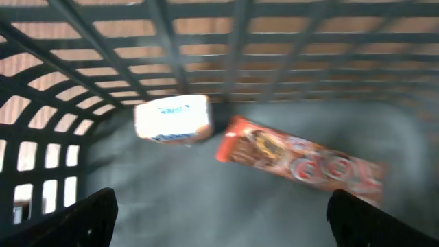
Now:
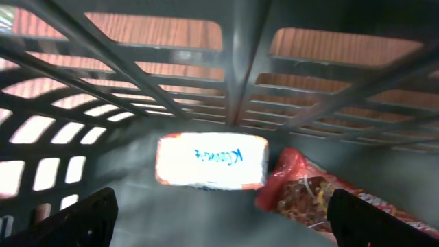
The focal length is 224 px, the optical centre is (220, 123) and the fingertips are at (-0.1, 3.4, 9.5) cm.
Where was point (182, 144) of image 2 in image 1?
[151, 107]
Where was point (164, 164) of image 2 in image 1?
[141, 123]
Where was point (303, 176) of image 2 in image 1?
[246, 131]
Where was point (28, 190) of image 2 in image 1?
[41, 167]
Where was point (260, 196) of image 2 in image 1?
[220, 151]
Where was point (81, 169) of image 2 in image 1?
[77, 156]
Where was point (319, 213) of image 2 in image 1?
[260, 153]
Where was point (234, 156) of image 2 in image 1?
[186, 108]
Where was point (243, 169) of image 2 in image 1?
[193, 115]
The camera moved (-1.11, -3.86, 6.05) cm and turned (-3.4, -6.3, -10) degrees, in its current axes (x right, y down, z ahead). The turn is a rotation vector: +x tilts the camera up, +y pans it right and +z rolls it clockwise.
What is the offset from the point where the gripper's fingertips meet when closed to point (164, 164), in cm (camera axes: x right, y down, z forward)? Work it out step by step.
Same point in image 1: (141, 123)
Lens distortion: small
Corrected for the turn = (141, 123) rotated by (3.4, 6.3, 10) degrees = (170, 99)
Disparity in y = 99 - 164 = -65 px
Pixels from centre = 99 - 123 = -24 px
Depth = (focal length * move down - pixels from centre * move ahead) / disparity = (224 * (-3.86) - (-24) * 6.05) / (-65) = (-864.64 - (-145.2)) / (-65) = -719.44 / (-65) = 11.1 cm
Right of the camera = (x - centre x) * depth / focal length = (164 - 220) * 11.1 / 224 = -2.8 cm
Down from the camera = (y - centre y) * depth / focal length = (164 - 123) * 11.1 / 224 = 2.0 cm
From the fingertips = (right, down, depth) - fingertips = (-2.8, 2.0, 11.1) - (-0.1, 3.4, 9.5) = (-2.7, -1.4, 1.6) cm
Would closing now pinch that exact spot? no
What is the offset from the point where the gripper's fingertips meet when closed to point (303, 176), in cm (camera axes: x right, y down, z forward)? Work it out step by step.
Same point in image 1: (246, 131)
Lens distortion: small
Corrected for the turn = (246, 131) rotated by (3.4, 6.3, 10) degrees = (271, 124)
Disparity in y = 124 - 176 = -52 px
Pixels from centre = 124 - 123 = 1 px
Depth = (focal length * move down - pixels from centre * move ahead) / disparity = (224 * (-3.86) - 1 * 6.05) / (-52) = (-864.64 - 6.05) / (-52) = -870.69 / (-52) = 16.7 cm
Right of the camera = (x - centre x) * depth / focal length = (303 - 220) * 16.7 / 224 = 6.2 cm
Down from the camera = (y - centre y) * depth / focal length = (176 - 123) * 16.7 / 224 = 4.0 cm
From the fingertips = (right, down, depth) - fingertips = (6.2, 4.0, 16.7) - (-0.1, 3.4, 9.5) = (6.3, 0.6, 7.2) cm
Would closing now pinch that exact spot? no
